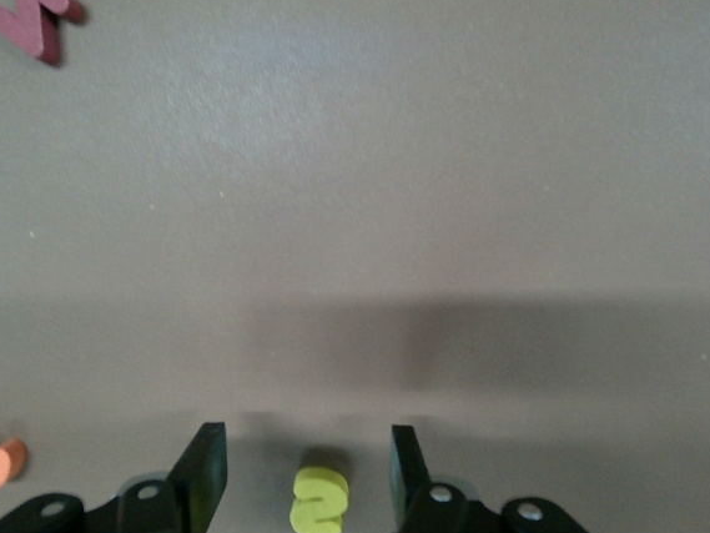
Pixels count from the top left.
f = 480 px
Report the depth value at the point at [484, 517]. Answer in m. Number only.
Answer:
0.112
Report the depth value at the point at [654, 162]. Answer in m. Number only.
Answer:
0.158
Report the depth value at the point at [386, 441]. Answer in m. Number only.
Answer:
0.175
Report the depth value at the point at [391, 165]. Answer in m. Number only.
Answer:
0.163
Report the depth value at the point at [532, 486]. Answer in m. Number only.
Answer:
0.173
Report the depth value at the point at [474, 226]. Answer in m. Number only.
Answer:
0.164
